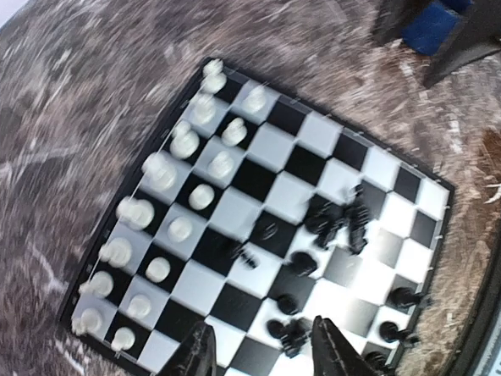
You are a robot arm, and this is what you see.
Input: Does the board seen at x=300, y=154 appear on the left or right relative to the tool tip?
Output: Right
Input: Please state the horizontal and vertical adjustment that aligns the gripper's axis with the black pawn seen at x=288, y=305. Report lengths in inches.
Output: Right 0.8 inches / down 3.1 inches
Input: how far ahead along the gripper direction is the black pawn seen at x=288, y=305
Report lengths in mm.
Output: 83 millimetres
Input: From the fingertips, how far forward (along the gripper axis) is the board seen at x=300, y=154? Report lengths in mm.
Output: 165 millimetres
